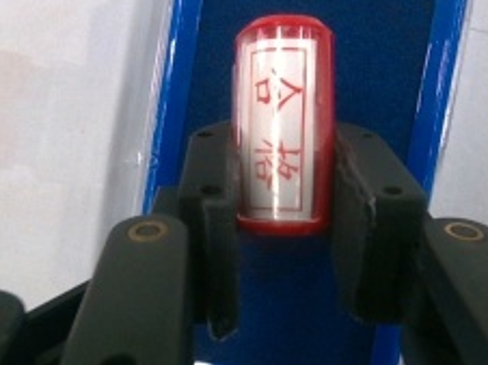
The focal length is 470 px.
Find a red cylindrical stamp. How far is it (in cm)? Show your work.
Location: (281, 119)
Edges: (282, 14), (282, 234)
Span in the image = 234 − 14 = 220 px
Actual span ≈ 4.9 cm
Distance from the camera = focal length × actual span ÷ span in the image = 470 × 4.9 ÷ 220 = 10.5 cm
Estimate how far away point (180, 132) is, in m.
0.141
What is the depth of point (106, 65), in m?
0.158
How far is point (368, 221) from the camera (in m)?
0.084
